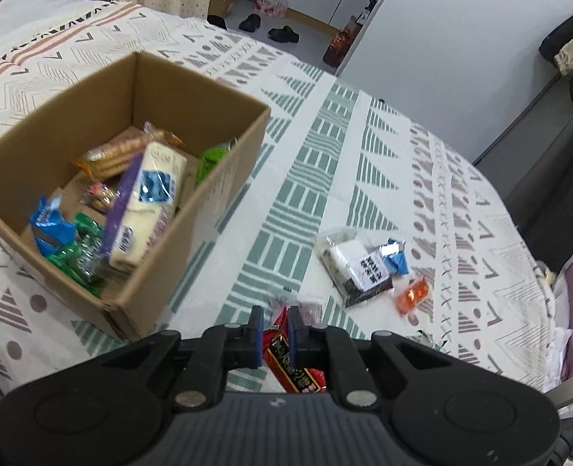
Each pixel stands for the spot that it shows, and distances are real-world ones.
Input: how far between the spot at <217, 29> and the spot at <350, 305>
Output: 23.9 inches
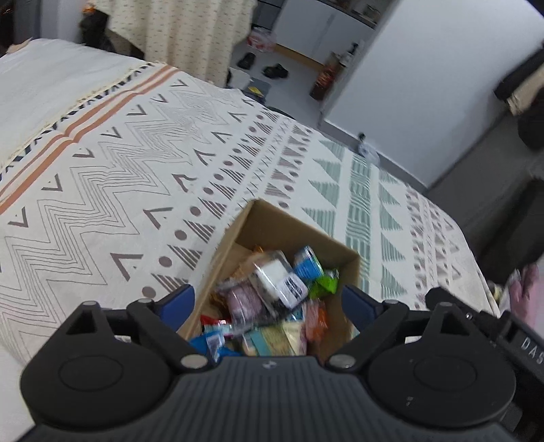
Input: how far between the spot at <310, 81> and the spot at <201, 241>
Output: 82.0 inches
